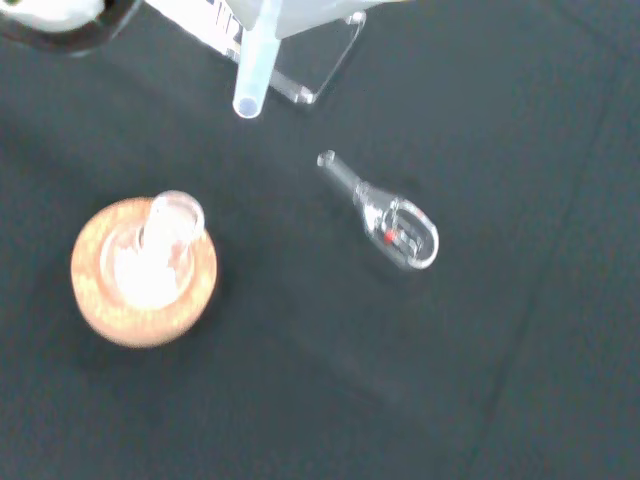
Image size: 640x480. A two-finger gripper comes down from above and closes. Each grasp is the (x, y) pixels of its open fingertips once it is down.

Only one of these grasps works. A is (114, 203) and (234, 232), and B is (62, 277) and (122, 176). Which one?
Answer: A

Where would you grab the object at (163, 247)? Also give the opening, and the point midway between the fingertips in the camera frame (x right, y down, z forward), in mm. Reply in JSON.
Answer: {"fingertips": [[128, 197], [225, 256]], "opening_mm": 61, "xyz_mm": [-80, -8, 336]}

